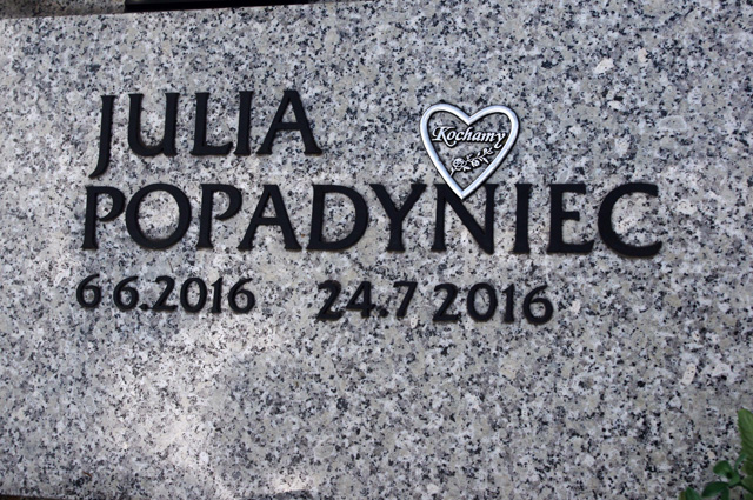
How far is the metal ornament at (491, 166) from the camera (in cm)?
78.2
